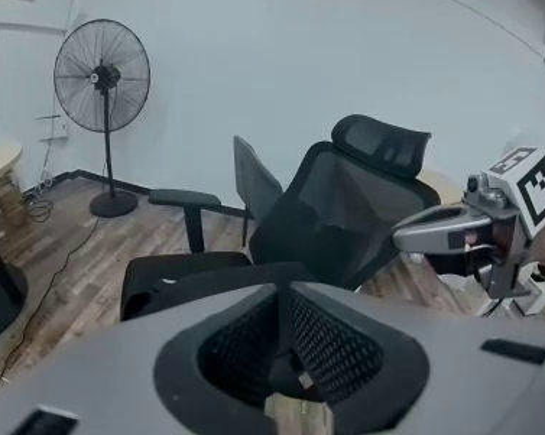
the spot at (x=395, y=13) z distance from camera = 0.97 metres.
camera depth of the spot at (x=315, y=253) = 0.68 metres.
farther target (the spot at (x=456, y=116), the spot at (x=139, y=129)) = The spot at (x=139, y=129).
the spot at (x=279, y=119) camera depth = 1.47 metres.
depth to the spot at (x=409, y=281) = 1.54 metres.
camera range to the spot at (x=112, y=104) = 1.24 metres.
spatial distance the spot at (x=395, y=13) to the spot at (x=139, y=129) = 2.22 metres.
